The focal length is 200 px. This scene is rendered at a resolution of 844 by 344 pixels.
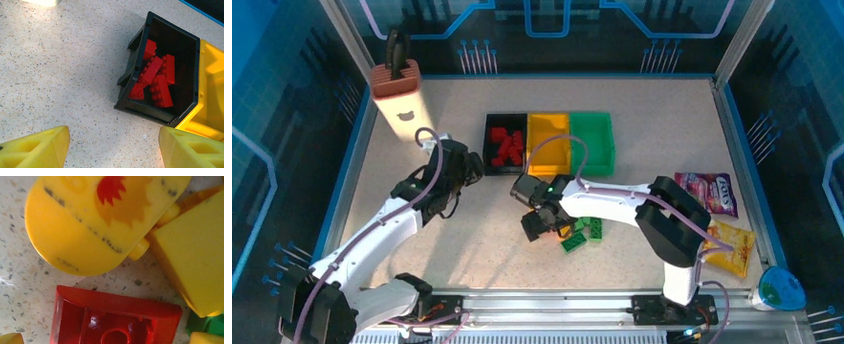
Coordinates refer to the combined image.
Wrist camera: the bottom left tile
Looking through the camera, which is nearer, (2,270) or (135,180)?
(135,180)

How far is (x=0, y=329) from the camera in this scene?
106 mm

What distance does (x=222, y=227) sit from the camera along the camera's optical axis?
0.068m

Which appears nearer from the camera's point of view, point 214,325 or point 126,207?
point 126,207

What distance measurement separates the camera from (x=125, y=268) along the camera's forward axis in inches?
4.01

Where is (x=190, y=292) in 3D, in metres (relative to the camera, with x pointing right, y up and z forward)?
(0.029, -0.012, 0.072)

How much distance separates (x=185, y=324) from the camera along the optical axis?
11.0 centimetres

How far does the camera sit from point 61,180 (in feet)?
0.204

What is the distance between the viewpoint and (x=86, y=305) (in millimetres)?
82

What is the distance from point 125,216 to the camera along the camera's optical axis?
0.215ft

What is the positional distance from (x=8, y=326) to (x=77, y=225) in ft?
0.256

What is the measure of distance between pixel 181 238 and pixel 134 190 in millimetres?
22

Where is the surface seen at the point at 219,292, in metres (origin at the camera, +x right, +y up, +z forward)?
(0.039, -0.012, 0.073)

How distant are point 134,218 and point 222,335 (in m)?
0.070

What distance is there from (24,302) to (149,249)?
0.236ft

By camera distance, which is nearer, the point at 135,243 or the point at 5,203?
the point at 135,243

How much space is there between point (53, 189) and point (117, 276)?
0.055m

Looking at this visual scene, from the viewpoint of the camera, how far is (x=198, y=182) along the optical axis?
3.74 inches

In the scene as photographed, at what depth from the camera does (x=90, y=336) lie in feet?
0.288

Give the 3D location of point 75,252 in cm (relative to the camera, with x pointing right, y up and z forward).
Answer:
(-1.2, 0.3, 6.7)
